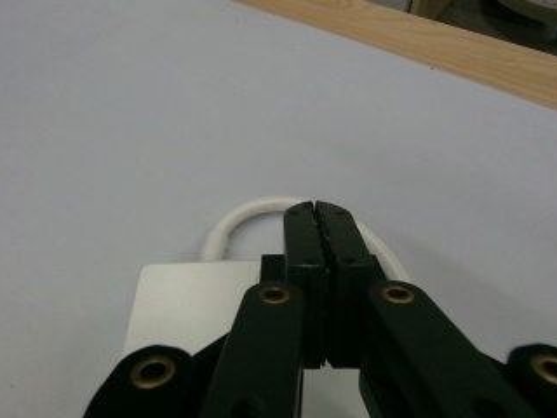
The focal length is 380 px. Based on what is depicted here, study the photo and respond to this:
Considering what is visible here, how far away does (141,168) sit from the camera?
19.9 centimetres

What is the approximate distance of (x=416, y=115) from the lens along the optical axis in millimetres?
215

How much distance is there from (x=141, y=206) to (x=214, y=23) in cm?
17.4

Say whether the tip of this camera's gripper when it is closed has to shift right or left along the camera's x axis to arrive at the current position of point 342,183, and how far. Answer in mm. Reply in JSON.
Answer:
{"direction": "right", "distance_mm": 22}

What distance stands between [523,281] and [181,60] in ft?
0.775

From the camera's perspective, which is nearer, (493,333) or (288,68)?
(493,333)

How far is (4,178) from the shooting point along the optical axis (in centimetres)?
19.8

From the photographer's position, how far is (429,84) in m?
0.232

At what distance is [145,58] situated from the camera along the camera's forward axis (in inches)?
10.27

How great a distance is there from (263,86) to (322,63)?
4.5 centimetres

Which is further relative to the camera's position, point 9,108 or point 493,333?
point 9,108

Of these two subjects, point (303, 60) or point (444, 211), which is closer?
point (444, 211)

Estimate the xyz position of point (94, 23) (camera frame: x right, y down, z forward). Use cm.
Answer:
(-14.2, -14.4, 29.3)

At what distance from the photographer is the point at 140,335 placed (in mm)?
121

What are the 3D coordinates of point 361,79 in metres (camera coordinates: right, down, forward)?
(0.052, -0.082, 0.237)

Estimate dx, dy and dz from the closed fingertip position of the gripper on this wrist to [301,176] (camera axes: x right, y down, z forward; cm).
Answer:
(0.2, -2.3, 7.8)

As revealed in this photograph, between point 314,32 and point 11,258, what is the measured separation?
23.4 centimetres

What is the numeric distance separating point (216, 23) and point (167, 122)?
11.4 centimetres

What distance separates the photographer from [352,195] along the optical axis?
18.2cm

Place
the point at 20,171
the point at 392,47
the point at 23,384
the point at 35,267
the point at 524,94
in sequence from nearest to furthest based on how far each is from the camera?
the point at 23,384, the point at 35,267, the point at 20,171, the point at 524,94, the point at 392,47

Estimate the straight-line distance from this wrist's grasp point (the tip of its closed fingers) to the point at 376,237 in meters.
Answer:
0.059

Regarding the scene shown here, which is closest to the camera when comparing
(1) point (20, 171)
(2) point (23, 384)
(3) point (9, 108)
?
(2) point (23, 384)

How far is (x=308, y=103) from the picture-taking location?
0.225m

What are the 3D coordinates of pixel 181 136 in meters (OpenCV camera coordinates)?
(-0.054, -0.041, 0.212)

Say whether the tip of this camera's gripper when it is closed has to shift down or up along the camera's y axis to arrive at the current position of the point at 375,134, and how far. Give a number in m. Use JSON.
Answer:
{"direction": "up", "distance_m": 0.047}

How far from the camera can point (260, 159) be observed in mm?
199

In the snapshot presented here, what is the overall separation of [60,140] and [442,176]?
0.685 feet
